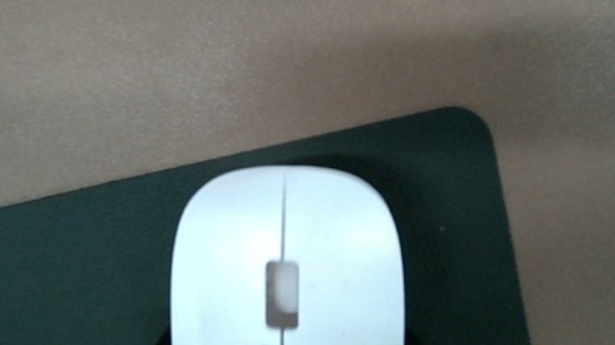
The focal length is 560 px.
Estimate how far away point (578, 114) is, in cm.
14.8
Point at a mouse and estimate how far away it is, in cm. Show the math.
Location: (287, 280)
Edge pixels: (170, 333), (403, 333)
Span in the image = 403 - 170 = 233 px
True span: about 5.6 cm
Depth = focal length * true span / span in the image = 560 * 5.6 / 233 = 13.5 cm
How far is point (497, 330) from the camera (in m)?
0.156
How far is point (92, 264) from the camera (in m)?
0.164
